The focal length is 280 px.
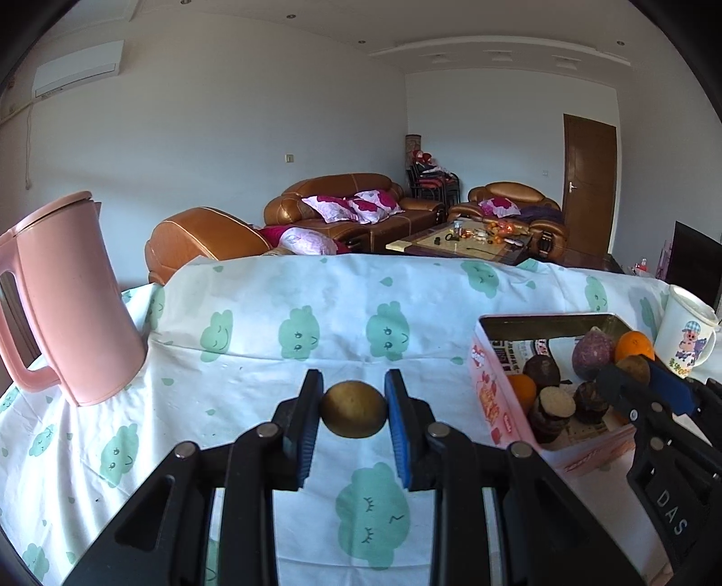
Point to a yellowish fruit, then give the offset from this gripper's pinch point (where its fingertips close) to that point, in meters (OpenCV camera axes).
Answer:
(353,409), offset (0.000, 0.004, -0.030)

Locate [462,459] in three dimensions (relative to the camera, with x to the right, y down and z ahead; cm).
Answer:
(3.1, 4.2, 6.4)

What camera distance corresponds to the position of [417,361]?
25.3 cm

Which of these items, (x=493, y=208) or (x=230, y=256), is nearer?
(x=230, y=256)

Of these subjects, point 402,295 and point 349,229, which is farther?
point 349,229

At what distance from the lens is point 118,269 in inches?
60.76

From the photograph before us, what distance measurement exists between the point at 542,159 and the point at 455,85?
5.966 ft

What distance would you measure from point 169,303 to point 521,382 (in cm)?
38.7

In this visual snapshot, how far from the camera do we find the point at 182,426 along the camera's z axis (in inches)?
7.17

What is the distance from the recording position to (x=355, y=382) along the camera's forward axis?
0.362ft

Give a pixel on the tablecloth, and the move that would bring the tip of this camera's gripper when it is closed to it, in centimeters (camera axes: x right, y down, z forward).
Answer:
(253,360), offset (-10.1, 1.9, 13.5)

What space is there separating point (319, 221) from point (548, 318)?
87.70 inches

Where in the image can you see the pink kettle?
(75, 297)

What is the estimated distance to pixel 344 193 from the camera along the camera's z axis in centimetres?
281.8

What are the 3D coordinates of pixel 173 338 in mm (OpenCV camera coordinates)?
(-218, 37, 285)

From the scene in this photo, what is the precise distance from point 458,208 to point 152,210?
339.7 cm

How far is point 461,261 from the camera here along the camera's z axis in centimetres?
31.3

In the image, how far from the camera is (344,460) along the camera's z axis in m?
0.167

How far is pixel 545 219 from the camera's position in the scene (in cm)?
266.3

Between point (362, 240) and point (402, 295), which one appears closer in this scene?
point (402, 295)
